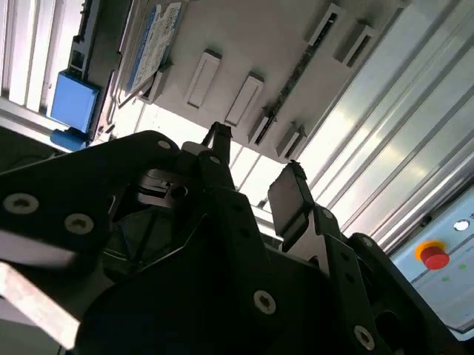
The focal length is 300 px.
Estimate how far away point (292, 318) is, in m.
0.07
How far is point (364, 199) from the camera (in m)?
0.37
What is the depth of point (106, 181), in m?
0.08
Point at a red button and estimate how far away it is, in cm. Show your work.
Position in the image: (435, 259)
Edge pixels: (426, 266), (442, 250)
Size in the image = sqrt((442 - 426)^2 + (266 - 250)^2) = 23 px
Physical size: about 2.7 cm
Distance = focal length * physical size / size in the image = 300 * 2.7 / 23 = 35.2 cm
